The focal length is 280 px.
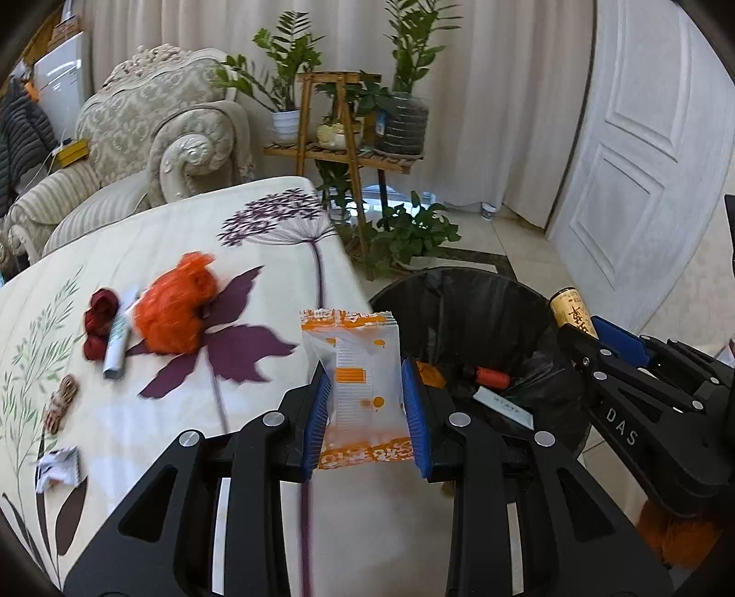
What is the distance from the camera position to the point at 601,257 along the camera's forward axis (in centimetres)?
100.5

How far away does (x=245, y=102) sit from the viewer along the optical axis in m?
1.156

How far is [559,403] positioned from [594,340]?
0.200m

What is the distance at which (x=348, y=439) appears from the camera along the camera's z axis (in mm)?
102

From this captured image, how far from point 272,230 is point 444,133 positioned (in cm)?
138.9

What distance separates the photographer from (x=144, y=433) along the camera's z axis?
11.5cm

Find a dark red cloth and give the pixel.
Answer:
(99, 322)

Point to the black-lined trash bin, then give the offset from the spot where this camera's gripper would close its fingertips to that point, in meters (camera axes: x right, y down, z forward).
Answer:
(460, 294), offset (0.113, -0.037, 0.206)

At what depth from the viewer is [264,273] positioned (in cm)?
21.1

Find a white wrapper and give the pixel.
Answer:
(58, 469)

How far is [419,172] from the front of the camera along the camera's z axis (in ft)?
4.815

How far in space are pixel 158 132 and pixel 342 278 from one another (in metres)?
0.929

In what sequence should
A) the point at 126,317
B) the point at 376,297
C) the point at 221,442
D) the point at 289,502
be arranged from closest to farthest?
the point at 221,442, the point at 289,502, the point at 126,317, the point at 376,297

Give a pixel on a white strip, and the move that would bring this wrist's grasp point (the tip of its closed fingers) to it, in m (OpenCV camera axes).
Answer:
[503, 407], offset (0.165, 0.100, 0.169)

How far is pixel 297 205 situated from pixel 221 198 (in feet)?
0.392

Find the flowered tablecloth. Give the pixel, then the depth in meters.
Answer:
(276, 257), 0.225 meters

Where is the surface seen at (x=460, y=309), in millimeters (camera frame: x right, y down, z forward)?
(113, 16, 337)

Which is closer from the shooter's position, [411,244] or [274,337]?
[274,337]

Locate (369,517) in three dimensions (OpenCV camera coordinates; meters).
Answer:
(0.000, 0.101, 0.100)

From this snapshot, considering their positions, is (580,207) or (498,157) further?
(498,157)

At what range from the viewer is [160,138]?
0.609m

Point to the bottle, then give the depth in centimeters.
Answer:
[572, 312], 14.7 centimeters

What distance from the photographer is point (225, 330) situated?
0.172m
